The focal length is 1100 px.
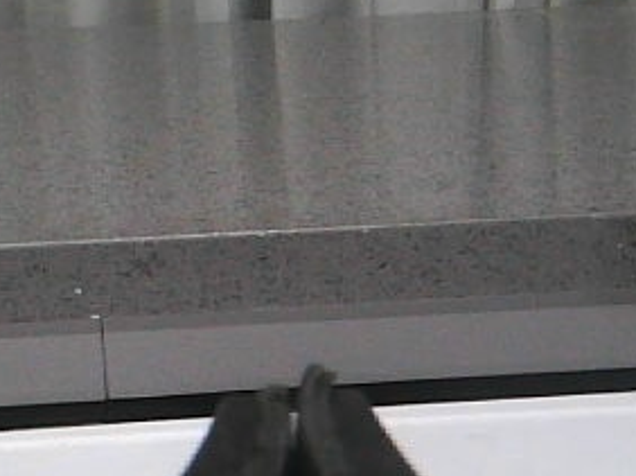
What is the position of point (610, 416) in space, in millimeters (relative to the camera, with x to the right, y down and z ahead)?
(141, 86, 541)

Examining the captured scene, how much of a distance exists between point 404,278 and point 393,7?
668 millimetres

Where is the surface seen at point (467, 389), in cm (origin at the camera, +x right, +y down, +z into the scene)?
(7.5, 7.5, 55.8)

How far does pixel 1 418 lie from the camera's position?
1.786 ft

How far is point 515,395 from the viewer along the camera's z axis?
56.3cm

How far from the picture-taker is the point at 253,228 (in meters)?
0.518

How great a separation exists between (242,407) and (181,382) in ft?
1.423

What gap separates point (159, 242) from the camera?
0.509 metres

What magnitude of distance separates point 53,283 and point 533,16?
2.367 ft

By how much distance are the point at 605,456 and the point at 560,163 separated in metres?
0.170

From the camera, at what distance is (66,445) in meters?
0.523

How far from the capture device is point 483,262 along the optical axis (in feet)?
1.727

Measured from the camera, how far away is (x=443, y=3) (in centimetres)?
113.5

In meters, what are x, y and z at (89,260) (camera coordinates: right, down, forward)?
(-0.106, 0.010, 0.510)

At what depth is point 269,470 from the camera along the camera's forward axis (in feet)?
0.339

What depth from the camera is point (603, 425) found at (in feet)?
1.745
